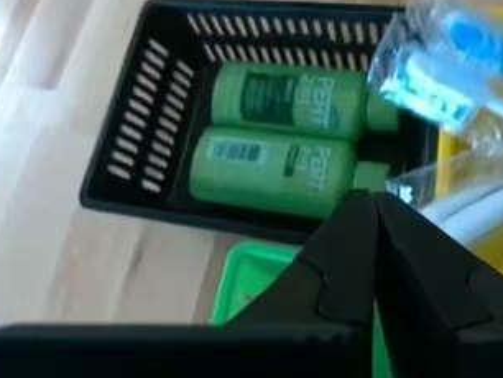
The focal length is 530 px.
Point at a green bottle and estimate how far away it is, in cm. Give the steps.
Pixel: (273, 171)
Endpoints: (284, 212), (293, 137)
Size in the image = sqrt((293 - 284)**2 + (212 - 137)**2) = 76 px
Real size ~ 3.6 cm
Depth = focal length * real size / size in the image = 530 * 3.6 / 76 = 25.1 cm
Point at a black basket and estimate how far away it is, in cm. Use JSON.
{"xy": [196, 32], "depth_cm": 28.7}
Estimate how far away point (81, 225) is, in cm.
29.8
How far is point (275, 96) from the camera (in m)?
0.270
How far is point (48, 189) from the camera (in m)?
0.311
